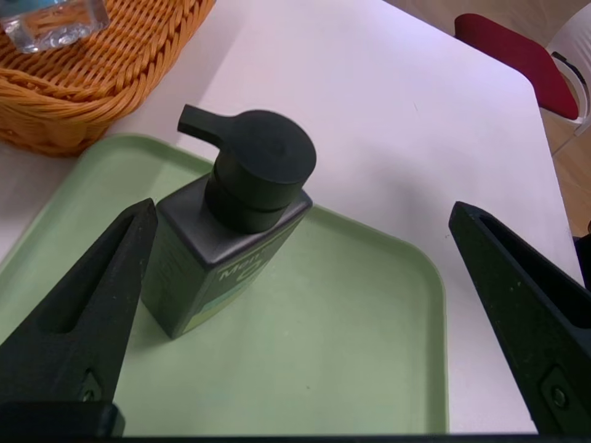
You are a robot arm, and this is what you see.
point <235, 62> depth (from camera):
36.3 centimeters
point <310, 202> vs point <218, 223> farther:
point <310, 202>
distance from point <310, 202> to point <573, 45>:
159.0 centimeters
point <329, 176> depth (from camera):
33.1 centimeters
